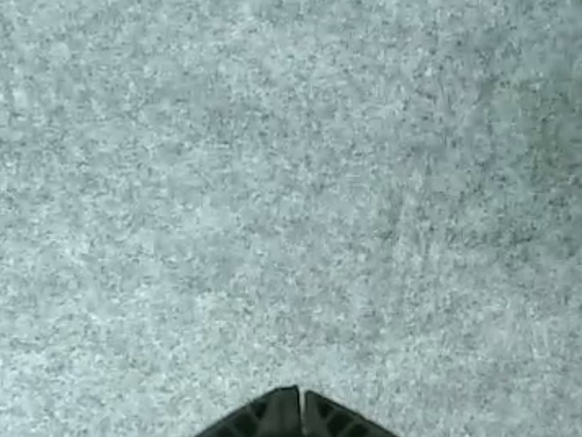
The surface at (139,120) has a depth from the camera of 26.3 centimeters.
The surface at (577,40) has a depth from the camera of 23.9 centimeters.
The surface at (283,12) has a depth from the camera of 25.4 centimeters.
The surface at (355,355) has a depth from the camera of 25.3 centimeters.
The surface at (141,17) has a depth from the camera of 26.2 centimeters.
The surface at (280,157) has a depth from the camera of 25.6 centimeters.
